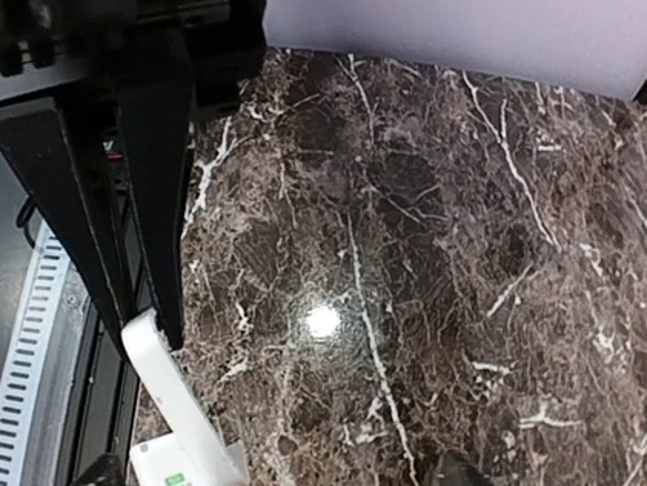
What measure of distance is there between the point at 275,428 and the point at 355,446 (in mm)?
69

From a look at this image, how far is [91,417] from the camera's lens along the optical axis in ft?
1.30

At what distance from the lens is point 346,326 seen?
47.7 cm

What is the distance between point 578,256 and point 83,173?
1.839ft

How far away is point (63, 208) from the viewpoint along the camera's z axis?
124mm

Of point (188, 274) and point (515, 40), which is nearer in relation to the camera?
point (188, 274)

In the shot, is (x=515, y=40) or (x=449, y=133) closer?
(x=449, y=133)

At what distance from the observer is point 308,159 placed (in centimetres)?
57.1

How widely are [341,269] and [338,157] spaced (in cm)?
14.0

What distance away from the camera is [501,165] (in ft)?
2.00

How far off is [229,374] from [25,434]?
18.6 cm

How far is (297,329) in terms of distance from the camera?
18.43 inches

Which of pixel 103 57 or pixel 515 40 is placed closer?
pixel 103 57

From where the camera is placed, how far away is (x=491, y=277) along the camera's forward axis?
52.6 centimetres

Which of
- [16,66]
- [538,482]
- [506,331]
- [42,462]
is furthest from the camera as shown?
[506,331]

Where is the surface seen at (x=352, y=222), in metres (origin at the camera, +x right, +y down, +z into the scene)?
(0.030, -0.021, 0.537)

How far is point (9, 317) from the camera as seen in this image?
1.385 ft

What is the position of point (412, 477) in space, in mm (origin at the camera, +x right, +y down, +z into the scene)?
(78, 198, 414)

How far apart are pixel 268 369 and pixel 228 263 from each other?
0.11 meters

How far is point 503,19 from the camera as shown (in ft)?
2.23

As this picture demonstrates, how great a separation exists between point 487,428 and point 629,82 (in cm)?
66.6

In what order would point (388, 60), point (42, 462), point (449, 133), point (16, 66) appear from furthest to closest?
point (388, 60)
point (449, 133)
point (42, 462)
point (16, 66)

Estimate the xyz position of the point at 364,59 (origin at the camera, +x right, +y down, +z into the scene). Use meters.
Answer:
(0.058, -0.245, 0.675)
